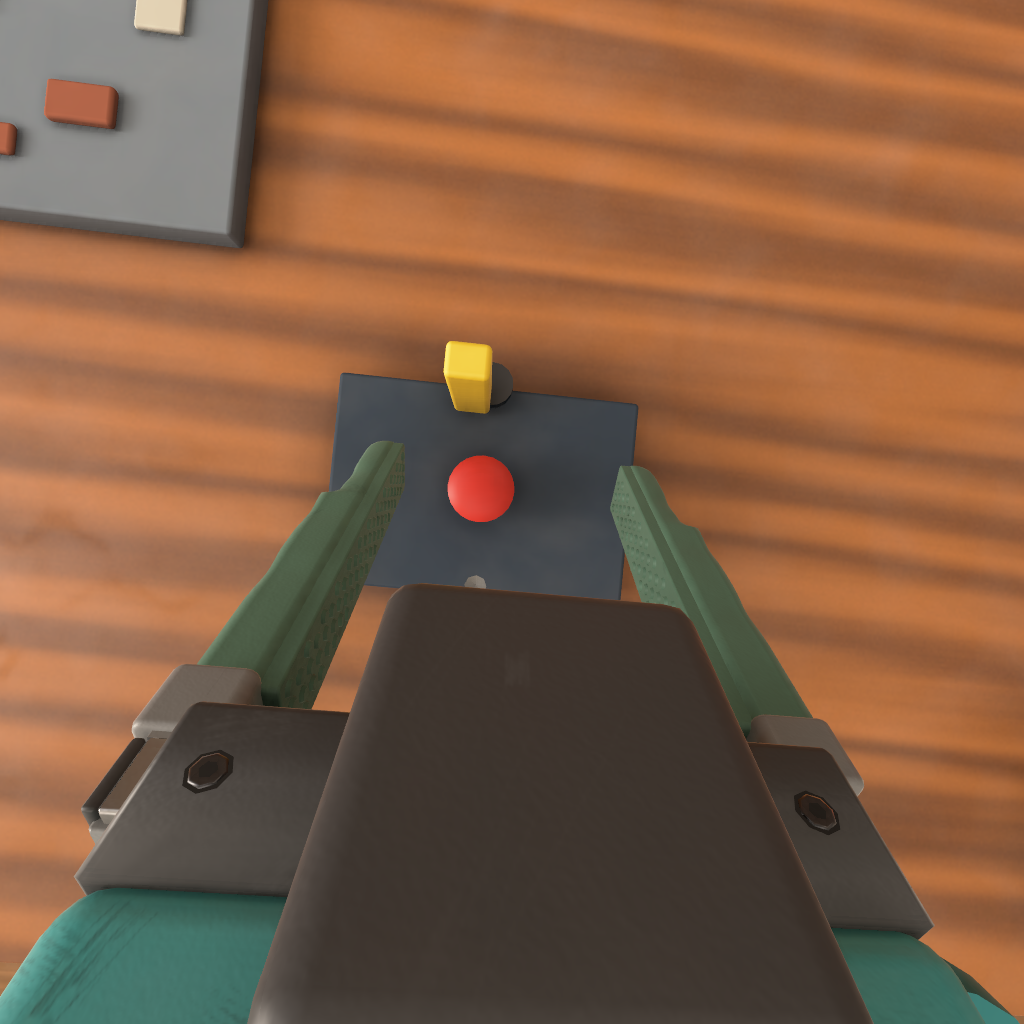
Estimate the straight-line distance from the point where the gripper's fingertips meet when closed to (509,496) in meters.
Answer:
0.027

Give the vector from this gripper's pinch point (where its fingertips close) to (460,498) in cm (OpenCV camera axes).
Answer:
(-1.9, 0.7, 2.3)

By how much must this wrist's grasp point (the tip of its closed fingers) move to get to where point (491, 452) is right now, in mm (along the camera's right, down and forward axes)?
(-8, -14, 47)

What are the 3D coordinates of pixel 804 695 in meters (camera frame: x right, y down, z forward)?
(0.153, 0.096, 0.262)

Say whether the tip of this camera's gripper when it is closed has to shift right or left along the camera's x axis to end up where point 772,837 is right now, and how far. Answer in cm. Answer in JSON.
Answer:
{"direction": "right", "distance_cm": 1.7}

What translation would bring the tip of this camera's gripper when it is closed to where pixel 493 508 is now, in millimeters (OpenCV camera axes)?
(-7, 11, 24)

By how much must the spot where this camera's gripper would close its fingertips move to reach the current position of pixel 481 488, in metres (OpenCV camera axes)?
(-0.011, 0.003, 0.024)

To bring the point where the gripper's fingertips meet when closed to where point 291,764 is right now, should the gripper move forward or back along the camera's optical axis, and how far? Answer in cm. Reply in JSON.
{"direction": "back", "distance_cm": 11.3}

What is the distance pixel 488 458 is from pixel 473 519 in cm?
2.4

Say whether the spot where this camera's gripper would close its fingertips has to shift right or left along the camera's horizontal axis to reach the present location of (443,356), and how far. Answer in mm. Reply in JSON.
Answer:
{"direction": "left", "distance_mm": 34}

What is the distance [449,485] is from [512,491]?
25 millimetres

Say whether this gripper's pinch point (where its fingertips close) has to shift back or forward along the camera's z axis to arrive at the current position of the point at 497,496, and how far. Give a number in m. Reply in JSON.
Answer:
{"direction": "forward", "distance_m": 0.024}

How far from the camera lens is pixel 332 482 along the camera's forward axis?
0.695 ft

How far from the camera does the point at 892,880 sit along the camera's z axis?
0.051 metres

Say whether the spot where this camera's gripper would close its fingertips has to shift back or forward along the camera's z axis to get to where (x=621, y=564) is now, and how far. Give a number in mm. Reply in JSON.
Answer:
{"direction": "forward", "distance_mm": 49}

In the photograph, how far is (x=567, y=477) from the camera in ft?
0.710

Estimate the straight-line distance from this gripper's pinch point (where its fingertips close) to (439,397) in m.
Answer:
0.067

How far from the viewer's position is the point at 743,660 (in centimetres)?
9.0

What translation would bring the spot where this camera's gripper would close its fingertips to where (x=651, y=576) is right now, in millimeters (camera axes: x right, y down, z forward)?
(35, 28, -44)

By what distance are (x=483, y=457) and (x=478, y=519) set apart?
24 mm
